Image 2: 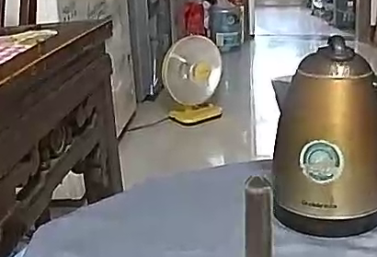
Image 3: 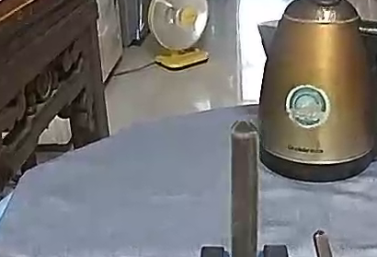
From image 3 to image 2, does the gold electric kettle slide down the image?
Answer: yes
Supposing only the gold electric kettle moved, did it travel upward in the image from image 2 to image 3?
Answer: yes
